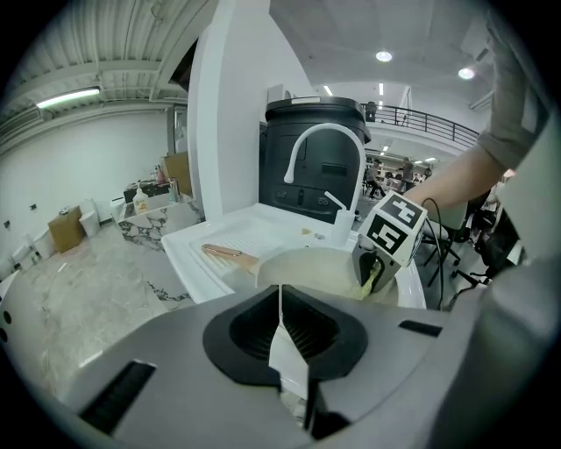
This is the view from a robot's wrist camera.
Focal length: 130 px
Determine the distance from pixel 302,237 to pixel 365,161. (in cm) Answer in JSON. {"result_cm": 31.8}
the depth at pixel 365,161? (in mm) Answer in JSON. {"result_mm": 298}
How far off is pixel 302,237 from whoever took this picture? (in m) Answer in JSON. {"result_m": 0.483}
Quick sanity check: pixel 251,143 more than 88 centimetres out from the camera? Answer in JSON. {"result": false}
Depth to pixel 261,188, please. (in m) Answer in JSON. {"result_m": 0.794}
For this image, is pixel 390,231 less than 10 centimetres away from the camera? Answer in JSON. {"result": false}
